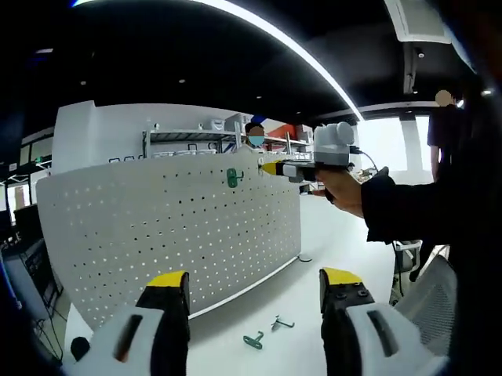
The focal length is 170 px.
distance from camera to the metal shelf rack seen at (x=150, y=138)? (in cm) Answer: 198.9
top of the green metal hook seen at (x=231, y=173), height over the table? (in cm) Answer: 33.2
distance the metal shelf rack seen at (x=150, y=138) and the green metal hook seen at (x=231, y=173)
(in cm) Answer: 230.2
